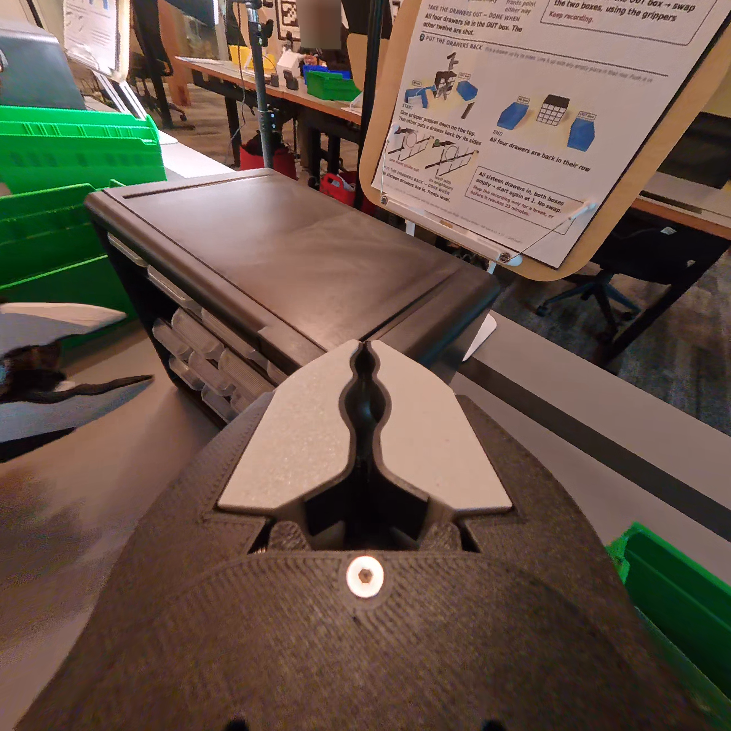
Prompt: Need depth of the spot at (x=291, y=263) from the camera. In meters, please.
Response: around 0.190 m

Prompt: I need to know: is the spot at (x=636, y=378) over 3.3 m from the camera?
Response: no

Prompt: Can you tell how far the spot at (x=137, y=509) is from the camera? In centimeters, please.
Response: around 27.7 cm

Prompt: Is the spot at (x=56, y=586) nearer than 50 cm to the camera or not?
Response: yes

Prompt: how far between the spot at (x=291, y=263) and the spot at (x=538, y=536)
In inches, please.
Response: around 7.1 in

